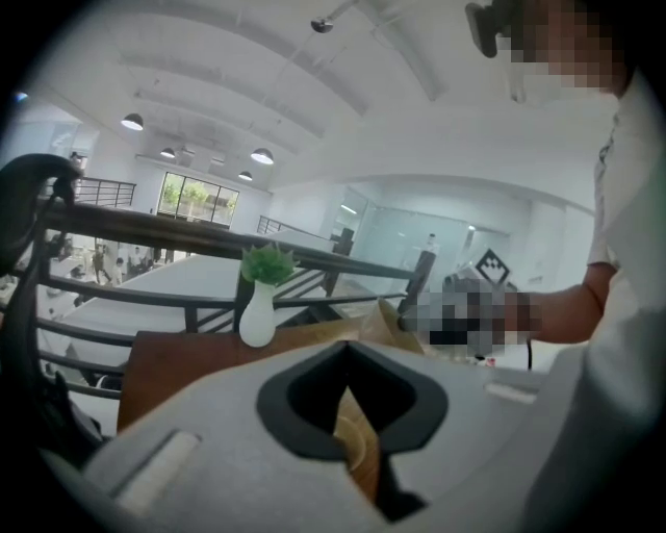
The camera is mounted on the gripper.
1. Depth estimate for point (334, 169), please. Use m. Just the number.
2.95
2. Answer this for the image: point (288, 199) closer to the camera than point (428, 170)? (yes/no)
no
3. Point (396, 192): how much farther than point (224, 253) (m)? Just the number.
3.68
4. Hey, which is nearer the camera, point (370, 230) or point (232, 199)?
point (370, 230)
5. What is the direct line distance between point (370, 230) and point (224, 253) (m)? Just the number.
4.53
